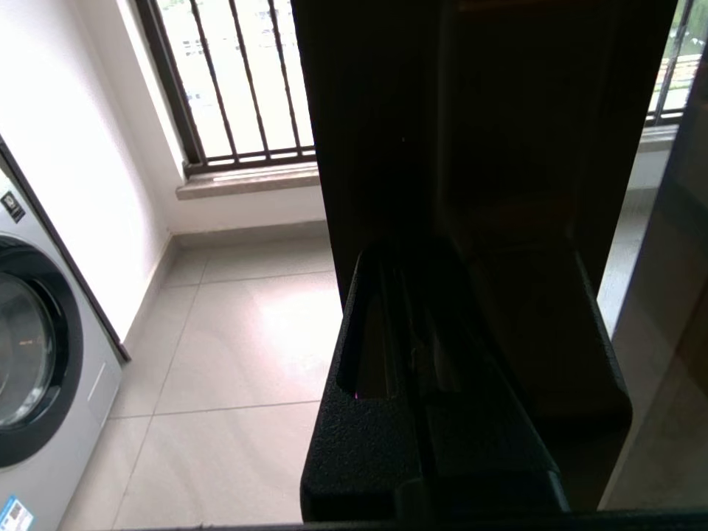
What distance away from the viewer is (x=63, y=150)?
4.348 feet

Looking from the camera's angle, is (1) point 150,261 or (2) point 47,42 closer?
(2) point 47,42

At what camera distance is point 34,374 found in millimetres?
1109

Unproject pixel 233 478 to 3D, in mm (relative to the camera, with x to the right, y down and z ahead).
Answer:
(-294, 518, 1146)

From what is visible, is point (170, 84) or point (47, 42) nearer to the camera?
point (47, 42)

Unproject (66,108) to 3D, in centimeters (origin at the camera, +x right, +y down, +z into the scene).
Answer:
(-82.5, -45.2, 135.7)

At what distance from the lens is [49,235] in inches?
48.28

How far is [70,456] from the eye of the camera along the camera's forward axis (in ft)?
3.857

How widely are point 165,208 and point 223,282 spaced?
16.81 inches

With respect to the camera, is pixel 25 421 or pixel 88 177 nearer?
pixel 25 421

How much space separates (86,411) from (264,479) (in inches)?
20.83

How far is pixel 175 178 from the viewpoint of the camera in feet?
6.036

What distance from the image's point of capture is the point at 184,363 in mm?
1476

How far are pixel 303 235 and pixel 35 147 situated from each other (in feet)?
3.030

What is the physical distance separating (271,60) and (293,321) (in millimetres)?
1007

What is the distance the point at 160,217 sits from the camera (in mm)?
1884

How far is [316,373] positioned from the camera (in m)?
1.383

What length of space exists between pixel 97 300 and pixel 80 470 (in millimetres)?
476

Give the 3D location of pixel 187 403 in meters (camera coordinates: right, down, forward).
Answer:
(-0.478, 0.398, 1.358)

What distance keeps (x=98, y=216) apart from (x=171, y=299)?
0.385 meters

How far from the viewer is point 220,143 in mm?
1946
